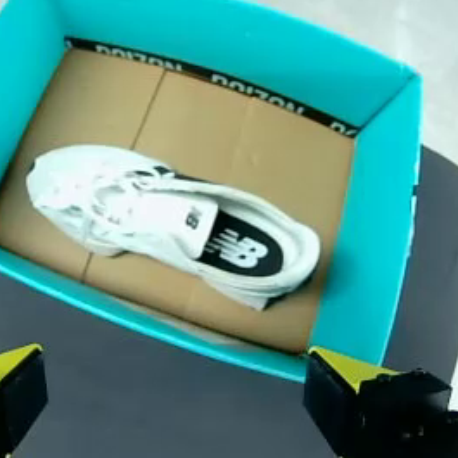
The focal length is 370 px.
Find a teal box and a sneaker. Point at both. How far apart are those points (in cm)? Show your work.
Teal box: at (241, 40), depth ≈ 32.9 cm
Sneaker: at (114, 201), depth ≈ 31.2 cm
Offset in the image plane ≈ 20.1 cm
Depth offset = 32.9 - 31.2 = 1.7 cm
Distance = √(offset in the image plane² + depth offset²) = √(20.1² + 1.7²) = 20.2 cm
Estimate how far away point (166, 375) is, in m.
0.37
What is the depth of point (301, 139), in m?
0.41
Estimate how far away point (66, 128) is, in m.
0.41
